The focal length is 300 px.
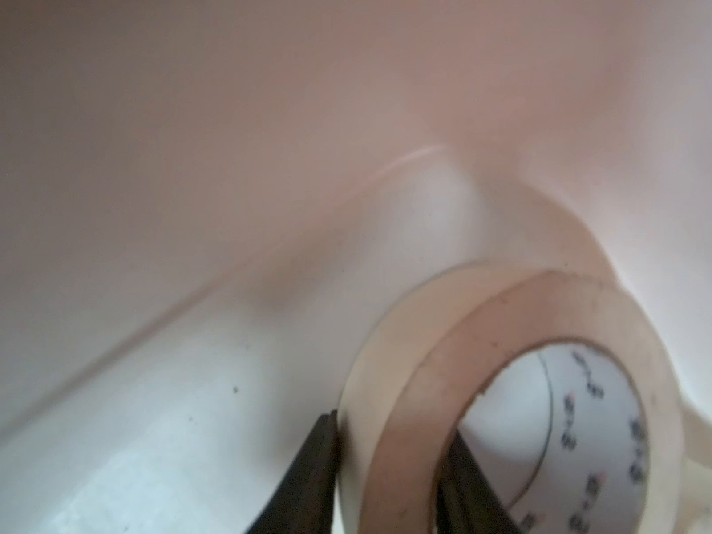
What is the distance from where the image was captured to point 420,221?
4.16 inches

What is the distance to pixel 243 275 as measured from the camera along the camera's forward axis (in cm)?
9.1

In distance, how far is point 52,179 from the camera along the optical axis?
82 mm

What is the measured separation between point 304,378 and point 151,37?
0.101 metres

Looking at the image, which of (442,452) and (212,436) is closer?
(442,452)

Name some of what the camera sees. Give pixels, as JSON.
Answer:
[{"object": "tilted art tape roll", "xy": [504, 333]}]

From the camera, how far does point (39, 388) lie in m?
0.082

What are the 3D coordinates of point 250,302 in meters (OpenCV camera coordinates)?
(-0.031, 0.010, 0.093)

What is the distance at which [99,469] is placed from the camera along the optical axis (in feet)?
0.284

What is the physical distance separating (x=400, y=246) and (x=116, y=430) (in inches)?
3.72

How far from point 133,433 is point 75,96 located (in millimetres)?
85

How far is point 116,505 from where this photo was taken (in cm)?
8.8

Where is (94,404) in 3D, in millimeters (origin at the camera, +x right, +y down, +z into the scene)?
(-67, 33, 84)

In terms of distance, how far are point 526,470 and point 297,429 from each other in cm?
8.2

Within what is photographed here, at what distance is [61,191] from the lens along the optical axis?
8.2cm

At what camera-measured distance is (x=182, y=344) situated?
0.089m

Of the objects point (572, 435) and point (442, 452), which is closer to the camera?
point (442, 452)
